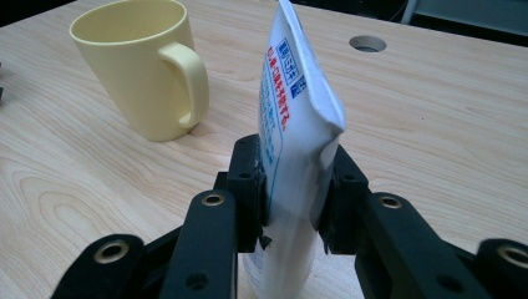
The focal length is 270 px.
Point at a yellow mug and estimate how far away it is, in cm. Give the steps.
Location: (152, 72)
Opposite edges: (106, 89), (192, 41)
Apparent span = sqrt((192 - 106)^2 + (89 - 41)^2) = 98 px
Real span: about 7.7 cm
Distance = focal length * real span / apparent span = 270 * 7.7 / 98 = 21.2 cm
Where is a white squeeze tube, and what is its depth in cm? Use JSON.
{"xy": [301, 117], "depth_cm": 6.3}
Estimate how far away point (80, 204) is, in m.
0.21
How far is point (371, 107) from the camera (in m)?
0.28
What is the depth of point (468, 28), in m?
1.36
